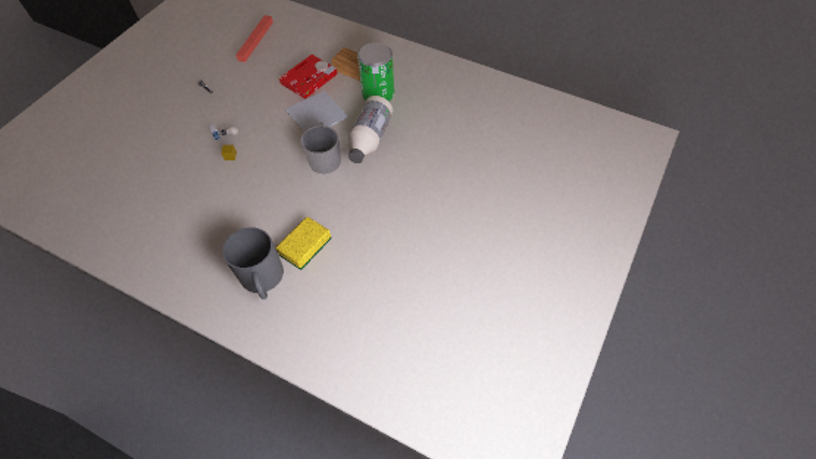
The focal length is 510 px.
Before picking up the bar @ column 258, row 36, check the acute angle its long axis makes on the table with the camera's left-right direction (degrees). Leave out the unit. 73
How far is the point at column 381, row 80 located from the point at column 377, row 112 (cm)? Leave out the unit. 8.7
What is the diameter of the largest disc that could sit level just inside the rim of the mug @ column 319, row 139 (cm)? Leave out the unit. 6.9
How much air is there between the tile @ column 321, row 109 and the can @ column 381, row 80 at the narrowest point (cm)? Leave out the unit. 5.7
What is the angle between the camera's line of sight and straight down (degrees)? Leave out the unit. 34
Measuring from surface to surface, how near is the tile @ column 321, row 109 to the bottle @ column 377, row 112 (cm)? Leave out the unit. 4.3
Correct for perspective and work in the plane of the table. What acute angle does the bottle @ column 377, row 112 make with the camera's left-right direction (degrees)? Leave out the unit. 73
